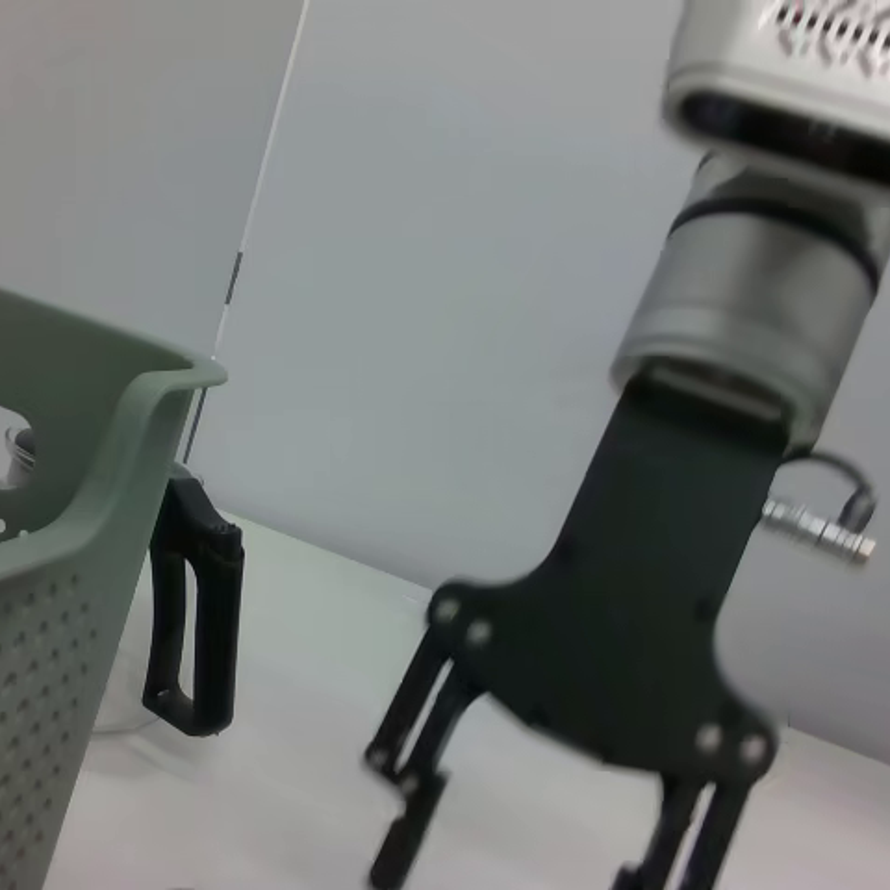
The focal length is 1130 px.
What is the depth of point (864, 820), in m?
0.664
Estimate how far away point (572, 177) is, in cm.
84.5
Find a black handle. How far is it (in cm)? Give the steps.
Location: (195, 536)
Edges: (188, 735), (200, 485)
Size in the image = √((200 - 188)² + (735 - 485)²) = 250 px
Actual size ≈ 10.7 cm
Depth = focal length × actual size / size in the image = 1130 × 10.7 / 250 = 48.4 cm
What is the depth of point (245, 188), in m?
0.897
